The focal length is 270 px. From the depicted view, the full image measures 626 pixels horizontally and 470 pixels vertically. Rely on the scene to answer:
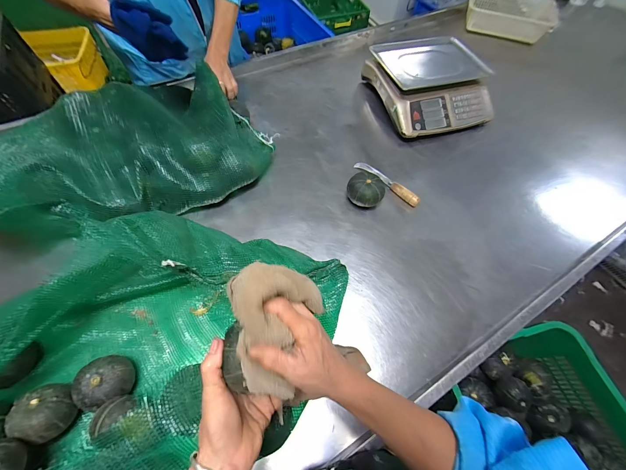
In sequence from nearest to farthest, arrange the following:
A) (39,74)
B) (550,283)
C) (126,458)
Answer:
(126,458) → (550,283) → (39,74)

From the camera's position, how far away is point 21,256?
59.9cm

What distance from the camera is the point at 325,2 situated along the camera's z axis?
207.3cm

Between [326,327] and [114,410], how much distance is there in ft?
1.15

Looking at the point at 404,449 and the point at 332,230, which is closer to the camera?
the point at 404,449

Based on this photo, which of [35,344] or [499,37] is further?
[499,37]

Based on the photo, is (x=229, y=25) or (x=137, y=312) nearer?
(x=137, y=312)

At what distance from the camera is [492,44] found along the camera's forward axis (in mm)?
1155

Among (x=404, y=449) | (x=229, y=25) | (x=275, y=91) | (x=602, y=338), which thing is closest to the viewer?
(x=404, y=449)

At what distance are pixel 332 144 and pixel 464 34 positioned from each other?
908 mm

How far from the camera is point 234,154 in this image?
64.2 cm

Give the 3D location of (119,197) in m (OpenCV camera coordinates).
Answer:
(-0.412, -0.081, 0.573)

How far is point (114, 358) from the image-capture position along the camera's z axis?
0.47 metres

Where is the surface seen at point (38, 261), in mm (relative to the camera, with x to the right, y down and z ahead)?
(-627, 60, 614)

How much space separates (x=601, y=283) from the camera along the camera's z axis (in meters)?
1.41

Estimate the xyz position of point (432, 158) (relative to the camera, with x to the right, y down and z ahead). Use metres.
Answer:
(0.351, -0.226, 0.789)

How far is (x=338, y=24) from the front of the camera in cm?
175.7

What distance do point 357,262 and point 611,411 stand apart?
0.78 metres

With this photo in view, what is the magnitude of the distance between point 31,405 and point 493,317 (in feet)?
2.75

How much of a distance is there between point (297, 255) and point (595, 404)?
931 millimetres

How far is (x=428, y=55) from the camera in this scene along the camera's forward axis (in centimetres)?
90.2

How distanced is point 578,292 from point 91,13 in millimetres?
2151

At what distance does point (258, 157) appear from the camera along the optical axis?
2.276ft
